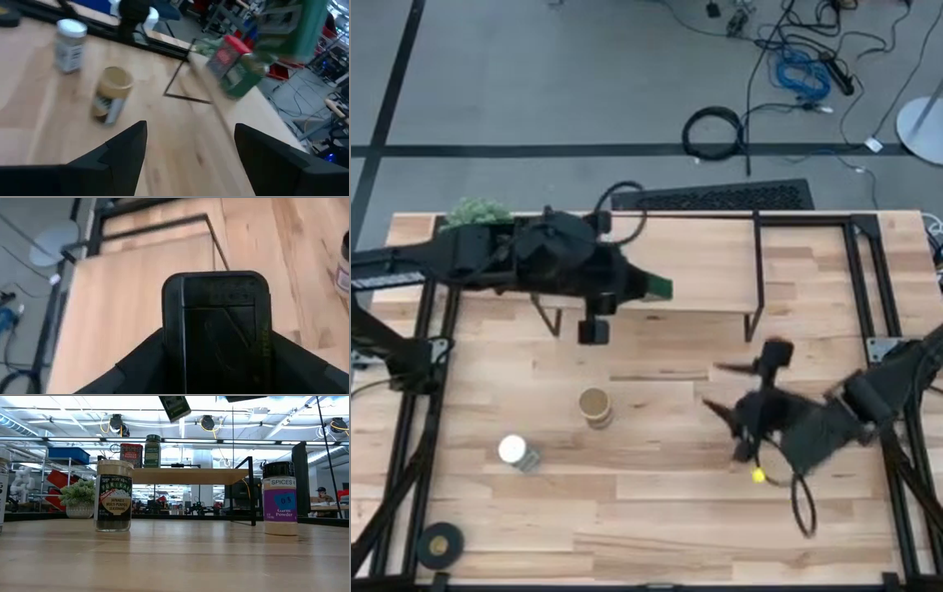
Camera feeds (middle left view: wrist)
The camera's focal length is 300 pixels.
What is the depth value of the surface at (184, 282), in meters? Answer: I'd estimate 0.09 m.
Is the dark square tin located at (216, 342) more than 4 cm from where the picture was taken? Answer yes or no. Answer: yes
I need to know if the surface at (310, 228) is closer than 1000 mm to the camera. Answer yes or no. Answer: yes
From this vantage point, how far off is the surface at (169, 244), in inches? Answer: Its depth is about 15 in.
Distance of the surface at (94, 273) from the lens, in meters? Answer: Around 0.40 m.
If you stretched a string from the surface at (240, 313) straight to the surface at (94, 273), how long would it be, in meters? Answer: Just about 0.34 m.
